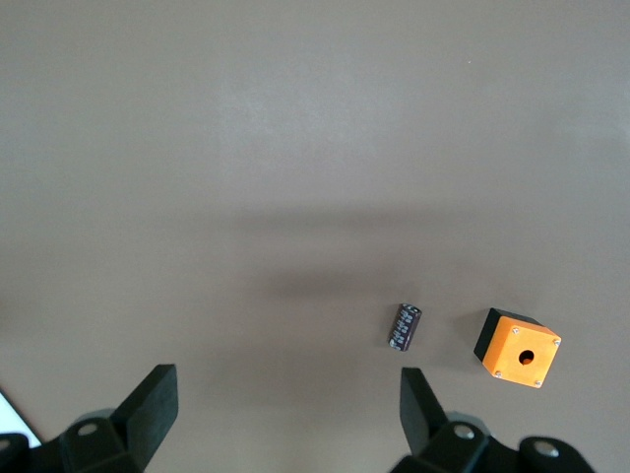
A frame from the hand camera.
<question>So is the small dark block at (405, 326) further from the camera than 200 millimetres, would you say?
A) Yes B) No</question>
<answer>A</answer>
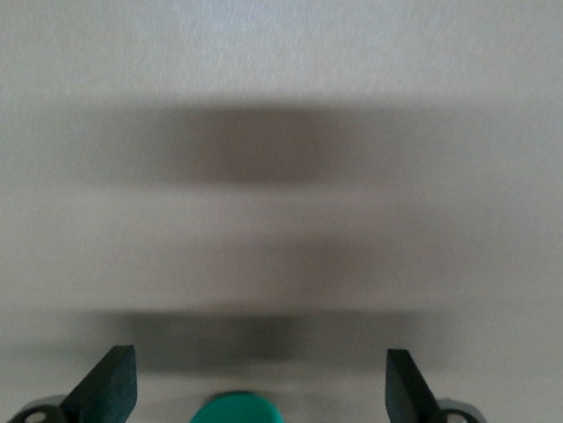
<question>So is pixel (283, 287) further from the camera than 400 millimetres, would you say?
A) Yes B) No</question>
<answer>B</answer>
